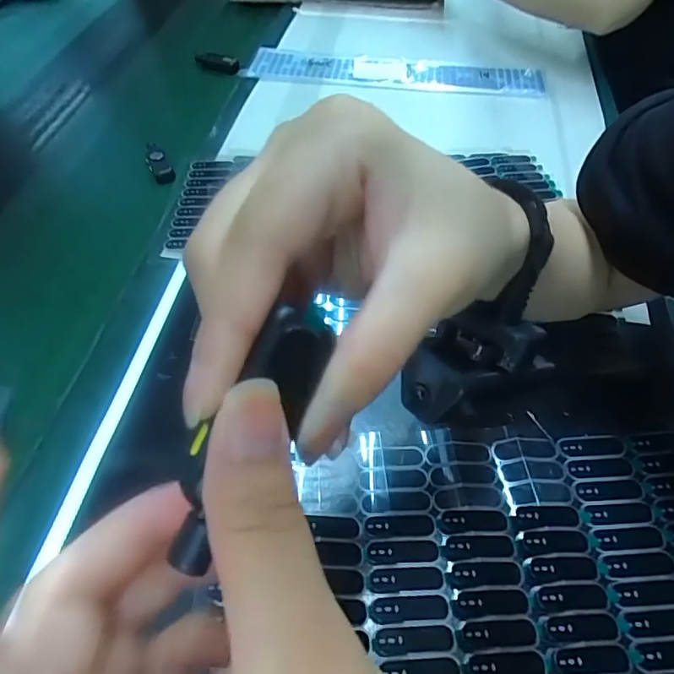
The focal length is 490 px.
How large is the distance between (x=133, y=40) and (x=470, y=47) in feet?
3.022

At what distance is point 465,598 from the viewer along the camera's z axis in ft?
0.796

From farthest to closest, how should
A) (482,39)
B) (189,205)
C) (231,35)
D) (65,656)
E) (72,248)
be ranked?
1. (72,248)
2. (231,35)
3. (482,39)
4. (189,205)
5. (65,656)

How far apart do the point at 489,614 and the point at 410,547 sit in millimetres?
47

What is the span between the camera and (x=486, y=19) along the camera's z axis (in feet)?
2.070

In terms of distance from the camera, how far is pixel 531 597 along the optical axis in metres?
0.247

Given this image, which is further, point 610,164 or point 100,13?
point 100,13

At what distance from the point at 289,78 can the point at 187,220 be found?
25.4cm

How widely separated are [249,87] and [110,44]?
2.760 ft

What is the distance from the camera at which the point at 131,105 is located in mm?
1125

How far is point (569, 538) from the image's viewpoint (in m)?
0.264

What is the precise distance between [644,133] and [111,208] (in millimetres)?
1417

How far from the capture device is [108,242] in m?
1.531

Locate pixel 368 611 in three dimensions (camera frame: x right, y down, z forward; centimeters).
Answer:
(1.5, 13.4, 24.0)

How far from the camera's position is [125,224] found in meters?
1.457

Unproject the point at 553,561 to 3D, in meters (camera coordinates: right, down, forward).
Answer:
(0.111, 0.115, 0.254)

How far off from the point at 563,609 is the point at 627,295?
7.09 inches

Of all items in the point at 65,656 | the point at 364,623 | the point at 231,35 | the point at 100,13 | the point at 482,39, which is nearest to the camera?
the point at 65,656

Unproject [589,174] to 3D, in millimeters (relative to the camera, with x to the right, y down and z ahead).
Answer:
(133, -85, 259)

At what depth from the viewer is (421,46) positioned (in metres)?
0.665

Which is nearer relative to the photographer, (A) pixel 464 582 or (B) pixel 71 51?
(A) pixel 464 582

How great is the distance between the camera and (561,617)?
23.8 cm

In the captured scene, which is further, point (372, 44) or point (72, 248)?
point (72, 248)
